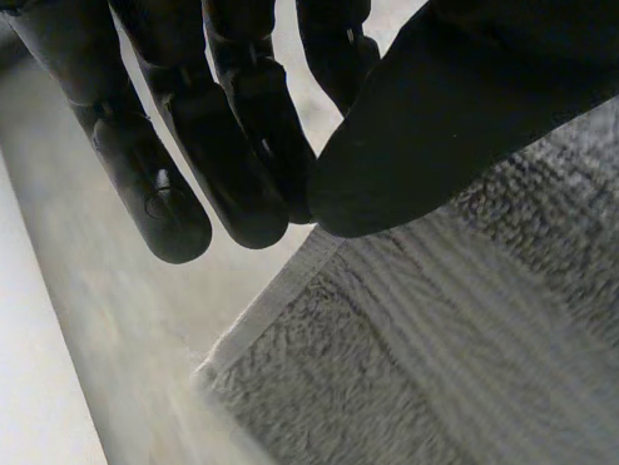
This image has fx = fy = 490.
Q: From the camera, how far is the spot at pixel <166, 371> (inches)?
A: ~26.1 inches
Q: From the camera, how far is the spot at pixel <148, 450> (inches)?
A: ~24.0 inches
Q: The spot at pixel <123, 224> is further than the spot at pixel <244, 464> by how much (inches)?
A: ~9.7 inches
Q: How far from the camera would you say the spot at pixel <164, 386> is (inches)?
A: ~25.7 inches
